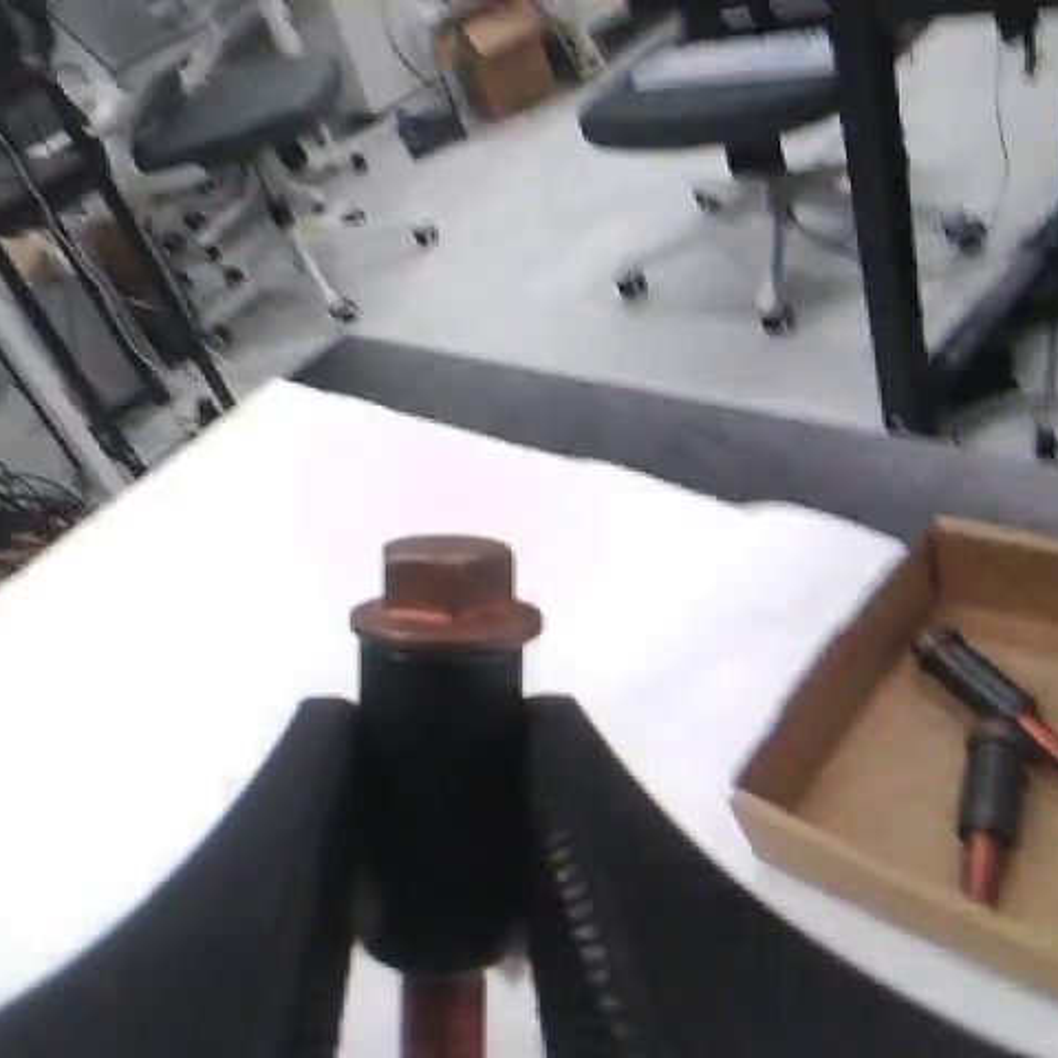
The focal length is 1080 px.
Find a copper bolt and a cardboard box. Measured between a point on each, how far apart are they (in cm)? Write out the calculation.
Copper bolt: at (450, 596), depth ~ 10.8 cm
Cardboard box: at (490, 45), depth ~ 359.8 cm
Difference in the image plane ~ 146.7 cm
Depth difference = 359.8 - 10.8 = 349.0 cm
Distance = sqrt(difference in the image plane**2 + depth difference**2) = sqrt(146.7**2 + 349.0**2) = 378.6 cm
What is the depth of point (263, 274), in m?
3.606
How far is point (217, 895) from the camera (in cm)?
7.8
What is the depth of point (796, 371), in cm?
217.2
